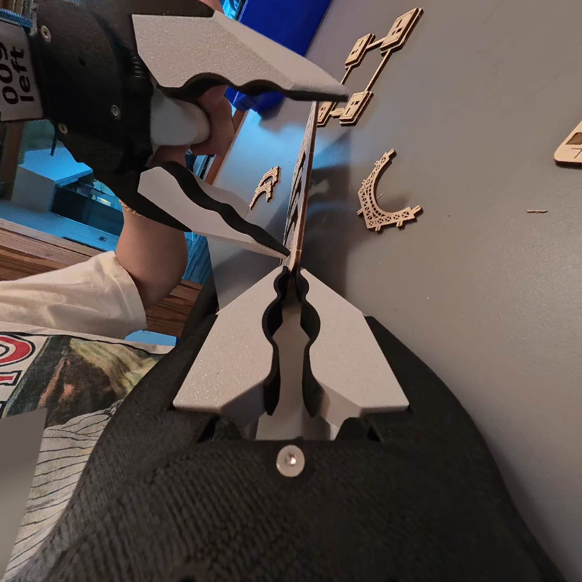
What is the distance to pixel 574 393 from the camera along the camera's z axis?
0.224 ft

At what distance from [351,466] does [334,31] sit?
46.9cm

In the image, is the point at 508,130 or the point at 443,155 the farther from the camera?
the point at 443,155

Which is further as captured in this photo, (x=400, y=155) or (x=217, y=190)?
(x=217, y=190)

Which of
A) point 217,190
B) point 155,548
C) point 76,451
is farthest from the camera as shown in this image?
point 76,451

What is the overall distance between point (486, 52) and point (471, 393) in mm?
169

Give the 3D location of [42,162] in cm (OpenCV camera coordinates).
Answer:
(-449.7, -231.8, 442.0)

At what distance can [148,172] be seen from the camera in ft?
0.49

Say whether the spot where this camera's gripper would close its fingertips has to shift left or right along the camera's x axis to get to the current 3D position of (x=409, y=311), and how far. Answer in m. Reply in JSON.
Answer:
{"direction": "right", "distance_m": 0.056}

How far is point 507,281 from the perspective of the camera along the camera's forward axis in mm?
89

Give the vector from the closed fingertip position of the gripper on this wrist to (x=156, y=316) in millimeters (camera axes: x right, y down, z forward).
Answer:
(-490, 106, 739)

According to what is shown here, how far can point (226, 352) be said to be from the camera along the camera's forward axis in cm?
7.9

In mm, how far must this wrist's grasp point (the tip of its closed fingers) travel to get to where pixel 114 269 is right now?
323

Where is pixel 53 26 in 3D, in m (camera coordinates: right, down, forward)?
(-0.115, -0.128, 0.118)

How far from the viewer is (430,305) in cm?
10.8

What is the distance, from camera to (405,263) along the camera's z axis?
4.94 inches

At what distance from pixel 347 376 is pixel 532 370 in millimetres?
59

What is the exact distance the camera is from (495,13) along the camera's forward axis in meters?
0.13

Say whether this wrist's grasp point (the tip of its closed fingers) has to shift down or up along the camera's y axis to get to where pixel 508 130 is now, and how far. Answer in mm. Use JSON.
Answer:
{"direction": "up", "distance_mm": 55}

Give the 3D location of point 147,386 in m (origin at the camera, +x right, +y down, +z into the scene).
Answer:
(-0.040, 0.027, 0.068)

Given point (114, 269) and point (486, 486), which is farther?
point (114, 269)

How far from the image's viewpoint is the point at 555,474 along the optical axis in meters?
0.07

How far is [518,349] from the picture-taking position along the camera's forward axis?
3.18 inches

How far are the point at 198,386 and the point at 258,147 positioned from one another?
1.578 feet

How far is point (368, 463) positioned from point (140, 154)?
18.5cm

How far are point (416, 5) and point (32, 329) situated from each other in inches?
18.52

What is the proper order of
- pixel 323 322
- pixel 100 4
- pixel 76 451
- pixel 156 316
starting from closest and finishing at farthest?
pixel 323 322, pixel 100 4, pixel 76 451, pixel 156 316
